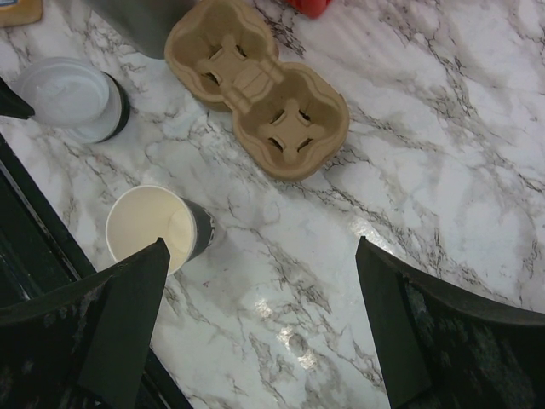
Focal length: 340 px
- Relative to my fingertips, how far to the side is the round white plastic lid at pixel (66, 91)?
- left by 234 mm
- In which direction and by how much should the end effector translate sideways to align with the cup at pixel (148, 212)?
- left by 132 mm
- After a 100 mm push forward along its pointing axis, is the end effector still shy of the round white plastic lid at pixel (66, 91)? (Y/N)
- Y
- What is the depth gap between the gripper fingertips and the cup at pixel (148, 212), along the approach direction only?
- around 152 mm
